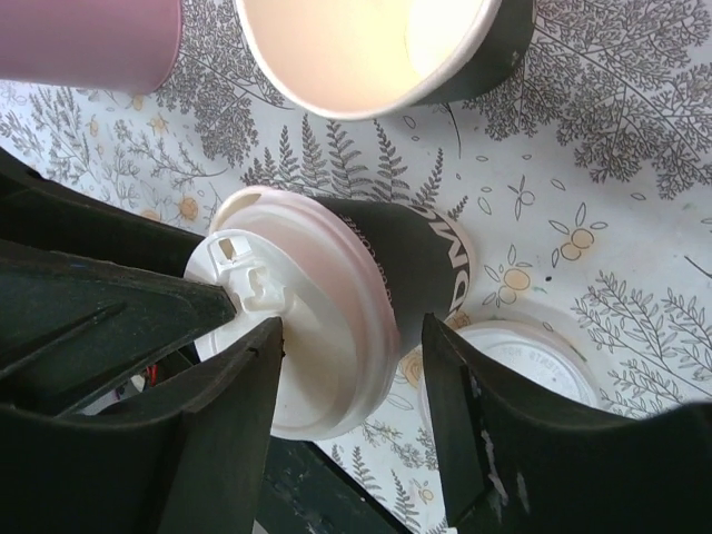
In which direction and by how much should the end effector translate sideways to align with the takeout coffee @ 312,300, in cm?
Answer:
1.3 to the left
